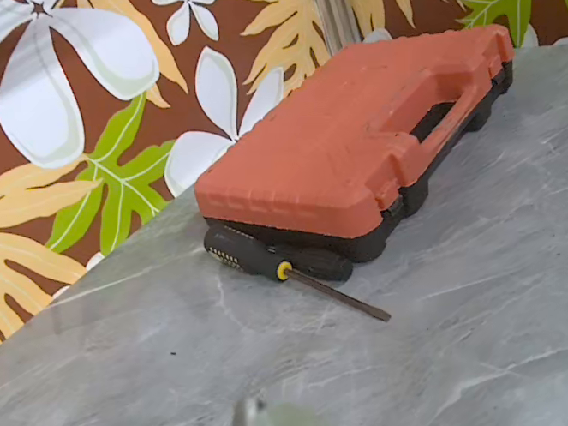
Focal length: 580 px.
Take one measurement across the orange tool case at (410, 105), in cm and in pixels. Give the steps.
True size ~ 27.8 cm
Opposite edges: (261, 240), (497, 27)
Apparent size = sqrt((497 - 261)**2 + (240 - 27)**2) = 318 px
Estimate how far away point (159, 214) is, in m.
0.637
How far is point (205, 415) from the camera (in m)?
0.376
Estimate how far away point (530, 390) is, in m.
0.299
